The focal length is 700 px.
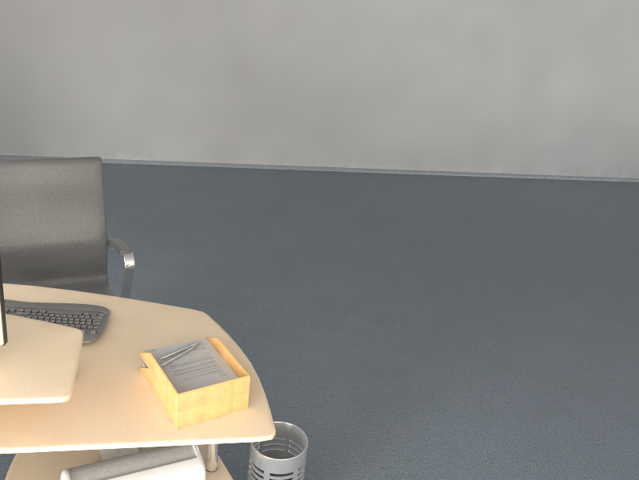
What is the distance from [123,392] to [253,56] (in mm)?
4439

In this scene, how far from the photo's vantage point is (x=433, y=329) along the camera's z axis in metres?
4.12

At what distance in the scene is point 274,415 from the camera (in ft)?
10.6

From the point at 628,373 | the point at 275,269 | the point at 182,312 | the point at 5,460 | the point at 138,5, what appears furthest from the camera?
the point at 138,5

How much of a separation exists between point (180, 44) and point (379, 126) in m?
1.93

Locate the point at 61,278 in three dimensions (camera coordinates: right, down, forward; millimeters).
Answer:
(-1147, 170, 3130)

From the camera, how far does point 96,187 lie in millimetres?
3088

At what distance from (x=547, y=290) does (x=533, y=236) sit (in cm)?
97

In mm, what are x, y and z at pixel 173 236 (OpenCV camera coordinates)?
(-1018, -22, 4916)

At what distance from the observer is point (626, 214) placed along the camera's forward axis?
6341 millimetres

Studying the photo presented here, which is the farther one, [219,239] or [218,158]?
[218,158]

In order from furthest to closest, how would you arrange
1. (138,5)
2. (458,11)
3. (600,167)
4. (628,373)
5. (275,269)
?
(600,167), (458,11), (138,5), (275,269), (628,373)

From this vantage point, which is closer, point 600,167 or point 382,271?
point 382,271

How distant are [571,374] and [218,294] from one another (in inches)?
80.8

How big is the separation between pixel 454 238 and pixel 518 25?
2.31 m

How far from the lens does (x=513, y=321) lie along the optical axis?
4.31m

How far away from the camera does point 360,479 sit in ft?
9.60

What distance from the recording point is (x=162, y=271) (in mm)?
4422

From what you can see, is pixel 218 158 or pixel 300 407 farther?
pixel 218 158

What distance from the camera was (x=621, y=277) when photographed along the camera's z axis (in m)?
5.07

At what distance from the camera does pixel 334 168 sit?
6620 mm

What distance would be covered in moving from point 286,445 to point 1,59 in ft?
14.7

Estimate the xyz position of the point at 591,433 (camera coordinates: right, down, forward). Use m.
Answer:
(1.30, 0.92, 3.37)
